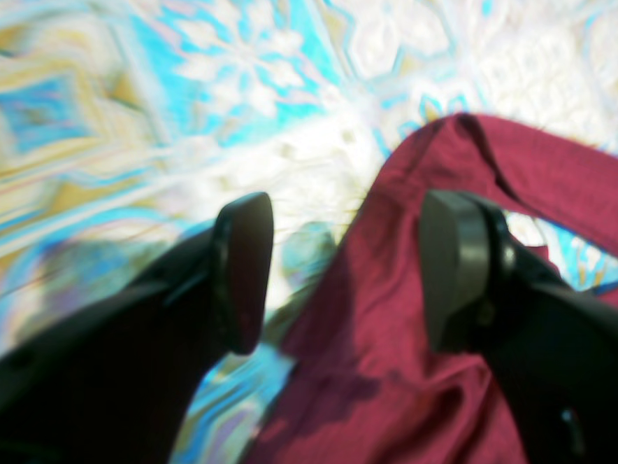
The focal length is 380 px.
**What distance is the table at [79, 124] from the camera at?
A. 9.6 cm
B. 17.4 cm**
B

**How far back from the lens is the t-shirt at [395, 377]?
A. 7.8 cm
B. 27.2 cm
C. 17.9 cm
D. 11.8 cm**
C

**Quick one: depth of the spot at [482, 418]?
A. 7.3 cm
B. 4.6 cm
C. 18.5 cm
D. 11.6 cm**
C

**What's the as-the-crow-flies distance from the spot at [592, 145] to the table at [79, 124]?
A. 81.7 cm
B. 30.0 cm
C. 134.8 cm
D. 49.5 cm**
B

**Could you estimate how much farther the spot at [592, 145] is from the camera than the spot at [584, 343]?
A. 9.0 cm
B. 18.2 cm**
B

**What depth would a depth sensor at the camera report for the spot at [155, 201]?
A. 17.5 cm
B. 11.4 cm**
A

